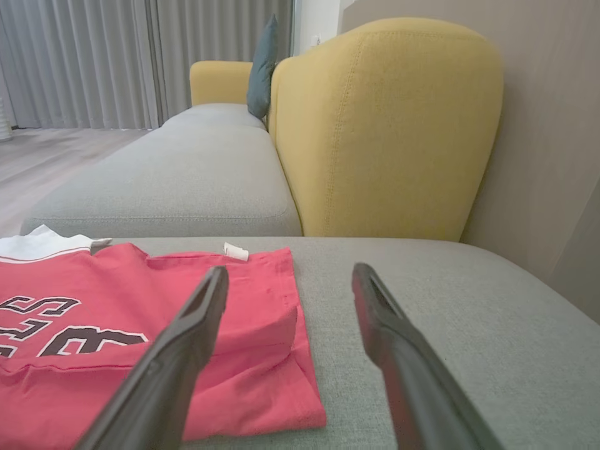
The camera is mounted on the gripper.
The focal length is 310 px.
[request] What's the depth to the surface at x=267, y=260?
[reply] 0.35 metres
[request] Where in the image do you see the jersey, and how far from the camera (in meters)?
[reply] x=72, y=350, 0.22 metres
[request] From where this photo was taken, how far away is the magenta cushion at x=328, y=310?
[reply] not in the image
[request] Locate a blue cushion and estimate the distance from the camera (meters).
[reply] x=263, y=68, 1.68 metres
